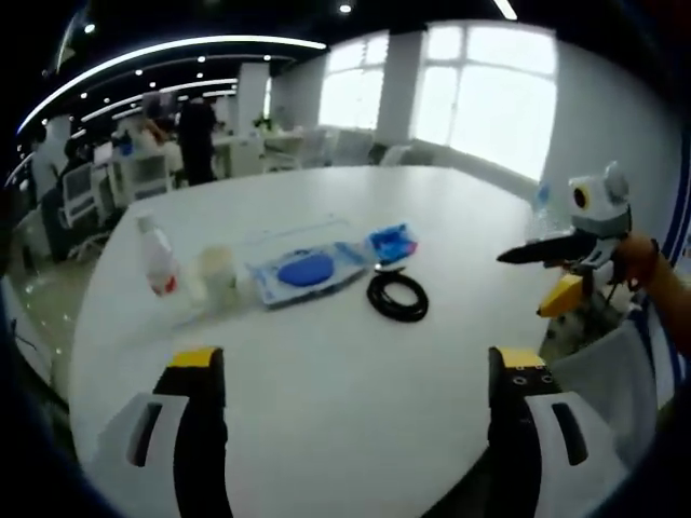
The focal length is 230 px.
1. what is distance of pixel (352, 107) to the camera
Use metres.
3.33
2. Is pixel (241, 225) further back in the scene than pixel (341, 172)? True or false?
false
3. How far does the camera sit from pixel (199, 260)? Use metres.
0.29
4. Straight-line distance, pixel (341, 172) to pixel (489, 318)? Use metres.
1.00
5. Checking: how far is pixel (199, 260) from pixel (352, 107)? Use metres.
3.93
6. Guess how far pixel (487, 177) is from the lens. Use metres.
2.04
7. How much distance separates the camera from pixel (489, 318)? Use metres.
0.36
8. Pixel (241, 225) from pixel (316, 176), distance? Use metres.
0.56
